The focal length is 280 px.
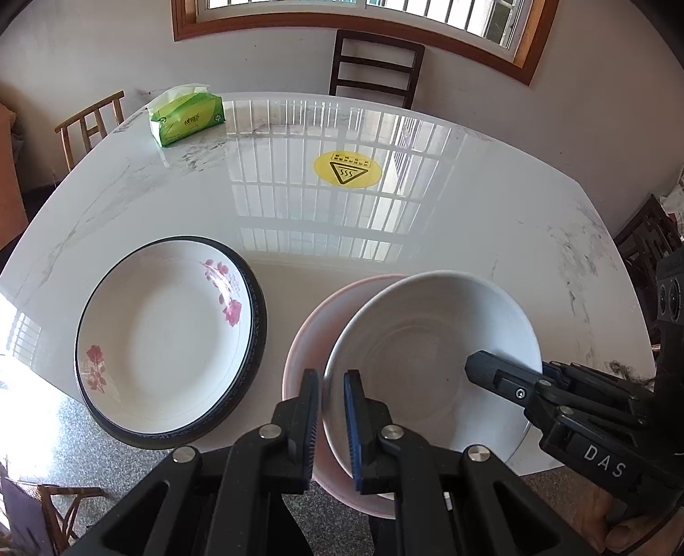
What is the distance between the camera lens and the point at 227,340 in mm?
201

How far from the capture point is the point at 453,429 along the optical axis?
13.0 cm

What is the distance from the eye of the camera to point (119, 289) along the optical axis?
0.658ft

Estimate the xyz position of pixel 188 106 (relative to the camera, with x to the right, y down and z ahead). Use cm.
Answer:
(-26.3, -30.9, 37.3)

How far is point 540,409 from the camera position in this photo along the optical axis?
0.284 ft

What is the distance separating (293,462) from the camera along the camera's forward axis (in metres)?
0.064

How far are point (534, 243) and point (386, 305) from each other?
1.209 ft

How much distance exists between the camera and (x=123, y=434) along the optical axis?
134mm

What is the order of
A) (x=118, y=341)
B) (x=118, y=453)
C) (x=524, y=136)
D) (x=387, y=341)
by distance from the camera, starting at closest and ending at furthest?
1. (x=387, y=341)
2. (x=118, y=341)
3. (x=118, y=453)
4. (x=524, y=136)

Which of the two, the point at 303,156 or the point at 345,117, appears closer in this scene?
the point at 303,156

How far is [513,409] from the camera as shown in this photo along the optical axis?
4.64 inches

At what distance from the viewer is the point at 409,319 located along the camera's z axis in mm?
137

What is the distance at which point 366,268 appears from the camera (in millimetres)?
284

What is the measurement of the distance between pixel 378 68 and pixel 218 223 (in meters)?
1.023

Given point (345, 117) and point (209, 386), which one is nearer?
point (209, 386)

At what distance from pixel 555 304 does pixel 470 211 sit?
0.582 ft

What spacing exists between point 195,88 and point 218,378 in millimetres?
502

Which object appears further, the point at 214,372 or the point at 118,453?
the point at 118,453

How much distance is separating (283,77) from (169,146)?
2.643 feet

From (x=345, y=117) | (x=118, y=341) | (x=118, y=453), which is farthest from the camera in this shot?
(x=118, y=453)

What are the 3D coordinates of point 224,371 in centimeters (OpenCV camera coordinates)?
(-8.5, 6.7, 18.3)

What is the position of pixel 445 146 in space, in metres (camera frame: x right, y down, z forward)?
(0.201, -0.257, 0.479)

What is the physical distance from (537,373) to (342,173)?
33.9 cm
